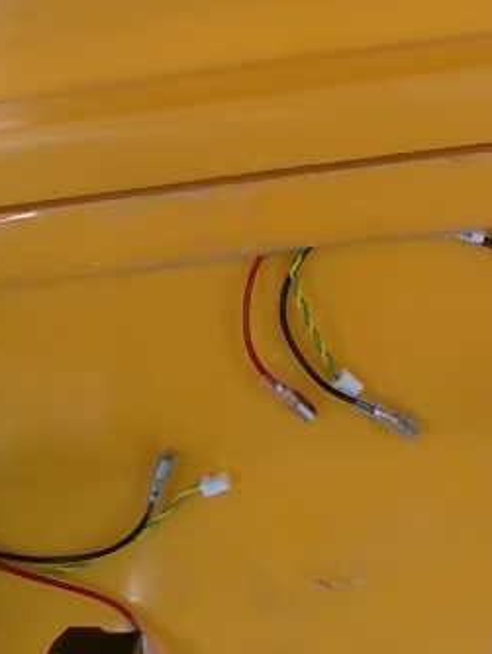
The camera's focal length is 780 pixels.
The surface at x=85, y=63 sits 21.0 centimetres from the camera.
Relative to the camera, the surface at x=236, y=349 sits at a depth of 23.6 centimetres.
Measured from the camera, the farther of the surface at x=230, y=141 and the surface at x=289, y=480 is the surface at x=289, y=480.
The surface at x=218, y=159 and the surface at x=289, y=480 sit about 12.8 centimetres from each other.
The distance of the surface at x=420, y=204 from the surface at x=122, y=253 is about 6.2 centimetres.
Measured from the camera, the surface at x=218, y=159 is 15.4 centimetres away.
